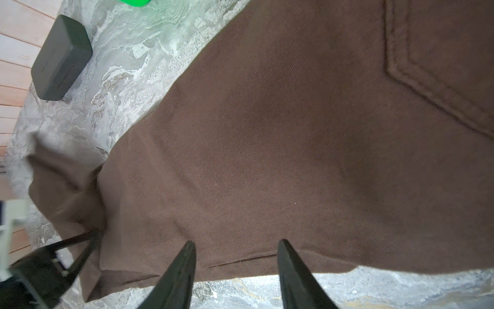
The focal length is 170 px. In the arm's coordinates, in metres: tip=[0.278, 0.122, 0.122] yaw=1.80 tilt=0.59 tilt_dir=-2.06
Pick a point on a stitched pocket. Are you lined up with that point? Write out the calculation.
Stitched pocket: at (440, 33)
Spot straight below the gripper: (268, 203)
Offset right in the picture ~ 0.088 m
Offset up in the picture ~ 0.102 m
Picture right, in the arm's axes = (cos(yaw), sin(yaw)) = (cos(1.80), sin(1.80)) = (-0.227, 0.974)
Picture up, in the arm's axes = (-sin(yaw), cos(yaw)) = (-0.974, -0.227)
Move = offset right * picture right + offset up * picture up = 0.088 * (-0.227, 0.974) + 0.102 * (-0.974, -0.227) = (-0.119, 0.063) m
Target = tip + move = (0.278, 0.122) + (-0.119, 0.063) = (0.159, 0.185) m
Distance to move = sqrt((-0.119)**2 + 0.063**2) = 0.135 m
Lined up (within 0.02 m)? 0.135 >= 0.02, so no
